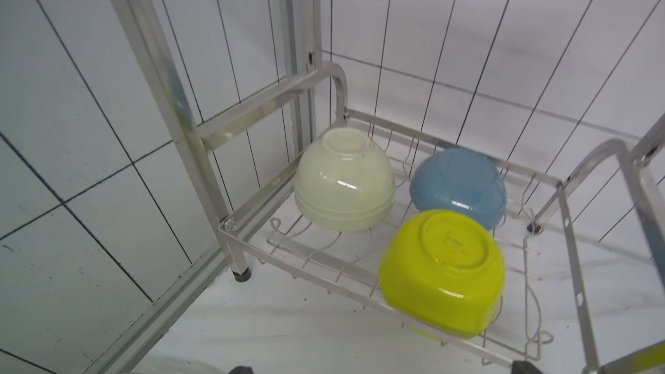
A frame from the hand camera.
[request] Where in the image can you see a yellow-green bowl? It may not be in the frame, in which case answer "none".
[reply] (441, 271)
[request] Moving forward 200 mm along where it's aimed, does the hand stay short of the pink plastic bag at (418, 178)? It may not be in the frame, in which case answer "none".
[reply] none
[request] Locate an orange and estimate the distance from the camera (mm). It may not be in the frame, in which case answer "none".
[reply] none
